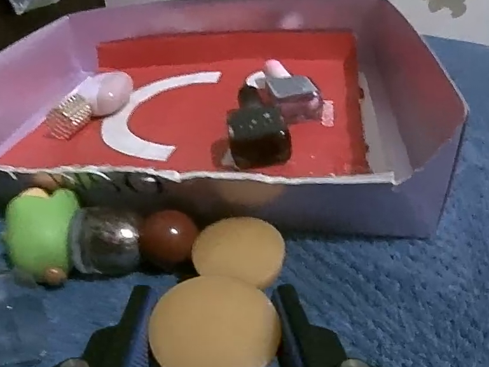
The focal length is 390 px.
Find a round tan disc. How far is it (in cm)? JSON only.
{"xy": [215, 338], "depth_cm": 10.2}
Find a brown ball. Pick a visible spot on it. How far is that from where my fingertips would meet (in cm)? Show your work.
Where the fingertips would meet: pixel (215, 305), depth ~ 12.9 cm
Brown ball: pixel (170, 236), depth ~ 16.5 cm
Forward = object depth - fingertip depth = 16.5 - 12.9 = 3.6 cm
Right of the fingertips ~ -1.9 cm
Down from the fingertips ~ -2.0 cm
Distance = sqrt(forward**2 + right**2 + down**2) = sqrt(3.6**2 + (-1.9)**2 + (-2.0)**2) = 4.5 cm
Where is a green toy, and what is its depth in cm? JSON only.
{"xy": [40, 229], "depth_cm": 16.4}
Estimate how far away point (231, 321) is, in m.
0.105
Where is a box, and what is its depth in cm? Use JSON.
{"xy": [434, 194], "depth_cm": 14.7}
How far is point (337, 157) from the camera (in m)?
0.220
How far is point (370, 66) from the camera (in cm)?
30.8
